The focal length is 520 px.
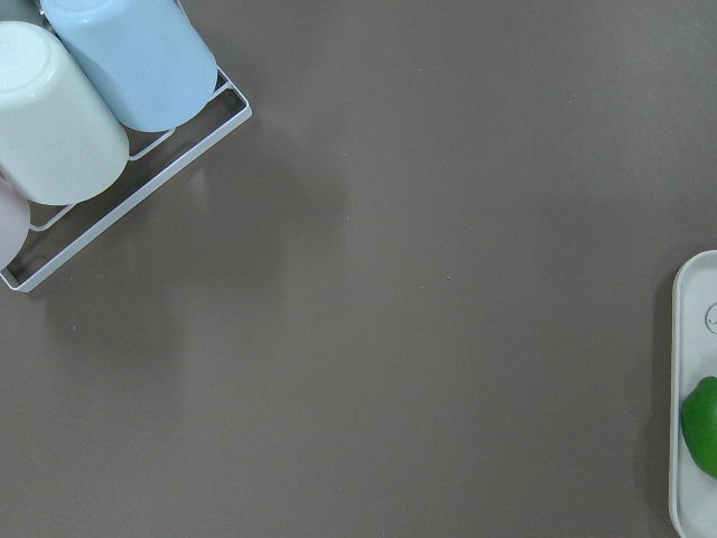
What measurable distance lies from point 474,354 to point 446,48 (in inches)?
9.90

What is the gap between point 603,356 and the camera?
0.391 m

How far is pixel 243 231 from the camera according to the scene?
40.7 centimetres

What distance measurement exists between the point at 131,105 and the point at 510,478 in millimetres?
355

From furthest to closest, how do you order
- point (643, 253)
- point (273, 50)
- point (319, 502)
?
point (273, 50) > point (643, 253) > point (319, 502)

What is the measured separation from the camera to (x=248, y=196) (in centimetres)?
41.2

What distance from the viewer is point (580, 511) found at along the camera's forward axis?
37.3 centimetres

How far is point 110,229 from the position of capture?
0.407 m

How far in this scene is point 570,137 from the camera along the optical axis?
0.420 meters

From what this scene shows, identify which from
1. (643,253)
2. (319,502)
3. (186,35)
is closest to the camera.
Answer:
(186,35)

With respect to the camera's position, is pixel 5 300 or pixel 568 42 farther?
pixel 568 42

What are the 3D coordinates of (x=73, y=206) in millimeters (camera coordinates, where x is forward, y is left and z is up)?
(407, 224, 51)

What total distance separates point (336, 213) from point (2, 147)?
21.9cm

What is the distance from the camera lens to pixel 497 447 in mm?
380

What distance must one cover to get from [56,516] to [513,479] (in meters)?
0.329

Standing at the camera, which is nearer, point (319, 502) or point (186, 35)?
point (186, 35)

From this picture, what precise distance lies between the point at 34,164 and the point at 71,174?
20 millimetres

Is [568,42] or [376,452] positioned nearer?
[376,452]

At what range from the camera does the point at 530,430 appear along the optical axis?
0.382 metres

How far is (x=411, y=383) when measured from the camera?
0.388m

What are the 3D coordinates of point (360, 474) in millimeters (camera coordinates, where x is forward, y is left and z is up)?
(377, -1, -146)

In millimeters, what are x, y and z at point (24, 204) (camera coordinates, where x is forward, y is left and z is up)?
(320, 206, 42)

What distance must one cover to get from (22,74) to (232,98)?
180mm
